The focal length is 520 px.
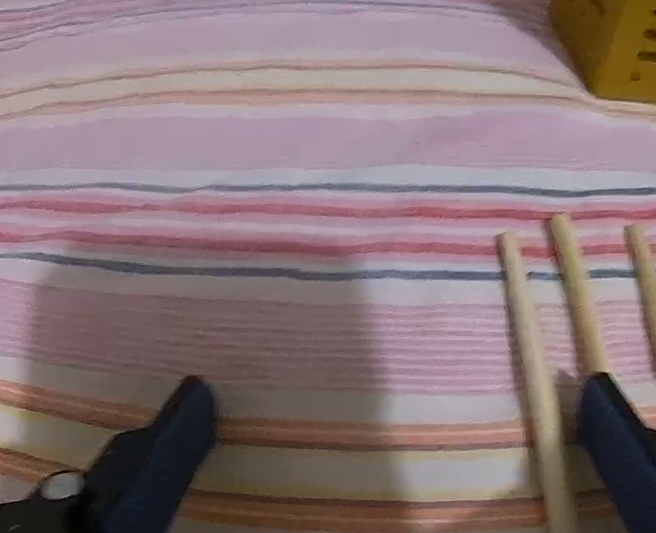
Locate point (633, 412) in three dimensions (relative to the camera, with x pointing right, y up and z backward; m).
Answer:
(0.059, -0.030, -0.086)

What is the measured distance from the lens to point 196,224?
0.486 ft

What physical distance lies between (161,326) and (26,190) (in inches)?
3.30

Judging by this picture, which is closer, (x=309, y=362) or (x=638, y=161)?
(x=309, y=362)

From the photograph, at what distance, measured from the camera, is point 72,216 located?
153mm

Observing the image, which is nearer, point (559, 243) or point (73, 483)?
point (73, 483)

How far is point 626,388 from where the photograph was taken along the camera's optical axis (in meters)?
0.110

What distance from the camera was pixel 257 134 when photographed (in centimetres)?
16.8

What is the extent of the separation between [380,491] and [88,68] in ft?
0.671

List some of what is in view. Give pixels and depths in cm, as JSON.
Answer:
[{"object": "striped tablecloth", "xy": [227, 149], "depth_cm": 16.5}]

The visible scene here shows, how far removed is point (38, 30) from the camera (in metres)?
0.231

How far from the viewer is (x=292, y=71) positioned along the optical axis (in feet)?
0.611

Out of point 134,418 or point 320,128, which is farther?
point 320,128

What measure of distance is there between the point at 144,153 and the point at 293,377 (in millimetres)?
96

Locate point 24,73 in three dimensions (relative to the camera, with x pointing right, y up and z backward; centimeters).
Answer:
(-15.1, 9.0, -20.7)

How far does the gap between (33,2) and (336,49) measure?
0.708 feet

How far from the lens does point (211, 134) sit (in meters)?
0.169

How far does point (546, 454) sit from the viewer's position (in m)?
0.104
